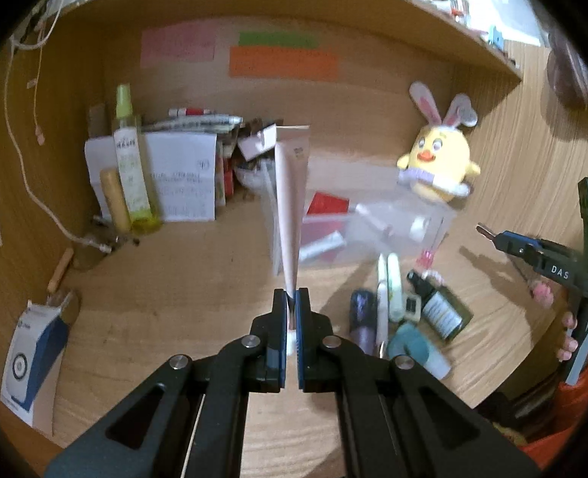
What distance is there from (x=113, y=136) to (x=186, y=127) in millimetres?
110

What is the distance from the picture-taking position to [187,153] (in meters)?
0.276

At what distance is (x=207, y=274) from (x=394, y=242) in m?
0.232

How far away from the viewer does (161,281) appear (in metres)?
0.239

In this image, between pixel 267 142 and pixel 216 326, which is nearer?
pixel 216 326

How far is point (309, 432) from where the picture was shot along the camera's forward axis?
0.133 m

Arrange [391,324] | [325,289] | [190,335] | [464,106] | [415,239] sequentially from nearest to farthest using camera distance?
[190,335]
[391,324]
[325,289]
[415,239]
[464,106]

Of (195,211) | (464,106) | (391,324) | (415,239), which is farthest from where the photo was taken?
(464,106)

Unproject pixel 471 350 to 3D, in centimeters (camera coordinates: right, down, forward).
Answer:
(19.9, 12.5, 18.3)

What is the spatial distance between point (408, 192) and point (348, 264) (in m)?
0.200

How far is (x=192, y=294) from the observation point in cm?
23.0

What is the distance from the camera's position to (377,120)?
1.477 ft

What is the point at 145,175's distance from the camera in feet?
0.869

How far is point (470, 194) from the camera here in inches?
16.88

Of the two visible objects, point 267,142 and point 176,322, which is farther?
point 267,142

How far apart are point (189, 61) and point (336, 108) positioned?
30.7cm

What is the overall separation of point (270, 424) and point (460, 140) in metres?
0.557

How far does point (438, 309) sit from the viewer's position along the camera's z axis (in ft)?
0.645

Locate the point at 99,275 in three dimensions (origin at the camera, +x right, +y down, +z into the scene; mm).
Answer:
(-255, 49, 225)

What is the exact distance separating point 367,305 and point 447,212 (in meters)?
0.205

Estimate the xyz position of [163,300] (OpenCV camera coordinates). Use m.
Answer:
(-0.141, 0.066, 0.218)

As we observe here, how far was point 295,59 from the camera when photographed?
345mm
